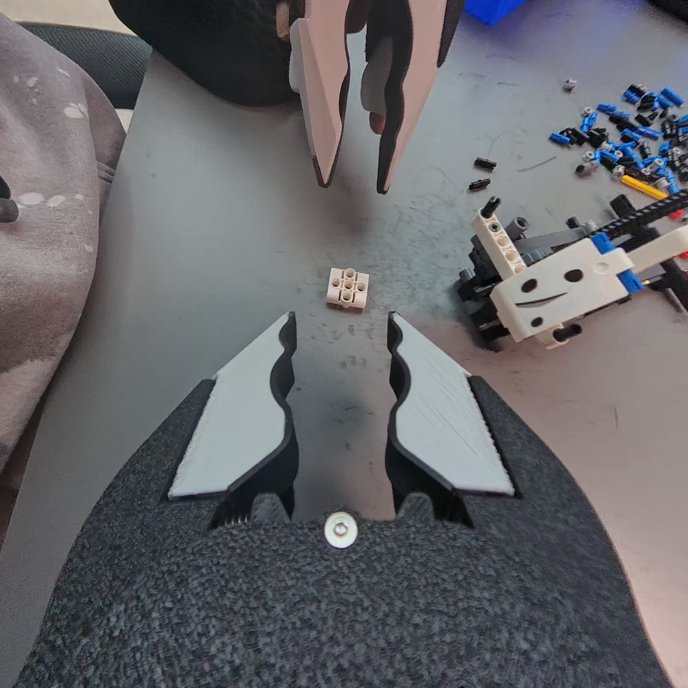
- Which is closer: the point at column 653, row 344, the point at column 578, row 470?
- The point at column 578, row 470 is closest.
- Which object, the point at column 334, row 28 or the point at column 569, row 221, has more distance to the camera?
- The point at column 569, row 221 lies farther out.
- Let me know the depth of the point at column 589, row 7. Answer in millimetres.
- The depth is 329 mm.
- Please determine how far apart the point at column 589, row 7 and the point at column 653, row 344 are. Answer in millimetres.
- 411 mm
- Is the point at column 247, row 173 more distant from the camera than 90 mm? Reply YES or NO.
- YES
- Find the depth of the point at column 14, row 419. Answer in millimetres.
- 123 mm or so.
